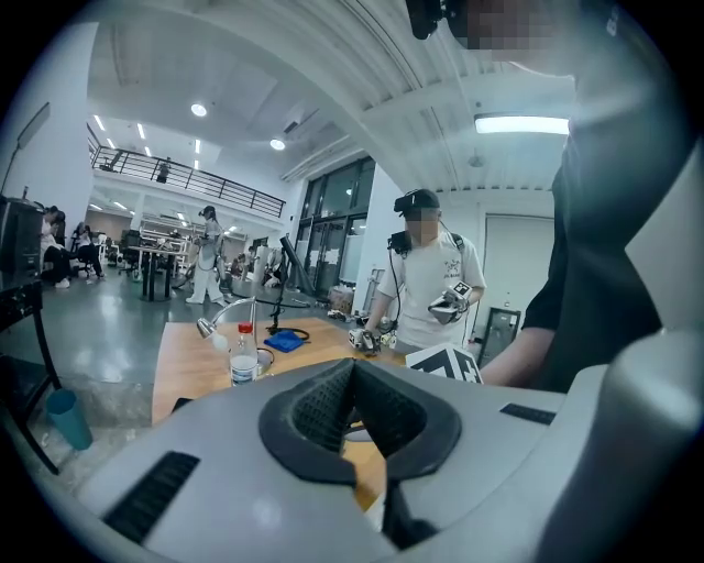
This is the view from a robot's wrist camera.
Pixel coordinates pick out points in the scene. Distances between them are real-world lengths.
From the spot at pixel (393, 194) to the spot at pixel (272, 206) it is 423.3 cm.
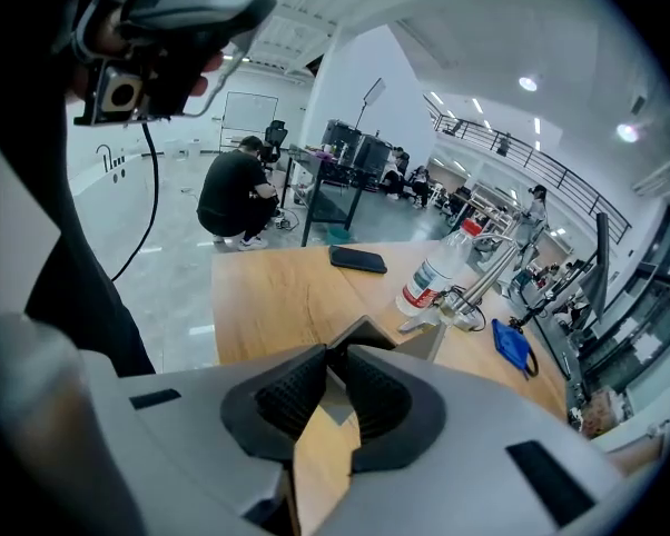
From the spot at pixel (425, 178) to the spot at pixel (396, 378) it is 488.2 cm.
